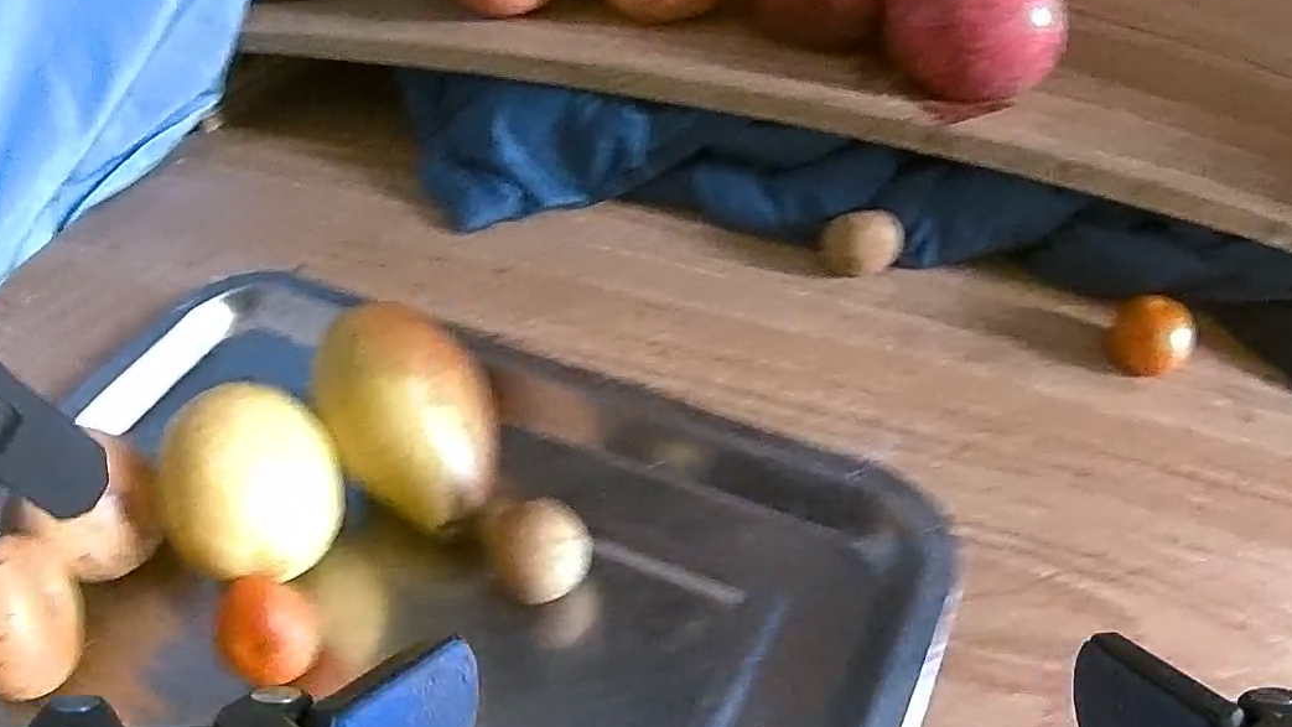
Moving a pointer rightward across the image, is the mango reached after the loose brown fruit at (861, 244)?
no
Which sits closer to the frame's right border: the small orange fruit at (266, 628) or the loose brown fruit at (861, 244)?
the loose brown fruit
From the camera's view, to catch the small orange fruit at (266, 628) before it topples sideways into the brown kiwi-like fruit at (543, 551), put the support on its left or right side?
right
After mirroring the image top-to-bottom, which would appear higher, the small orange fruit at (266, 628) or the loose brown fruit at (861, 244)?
the small orange fruit
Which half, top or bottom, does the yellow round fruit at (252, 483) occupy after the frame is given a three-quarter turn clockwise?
bottom
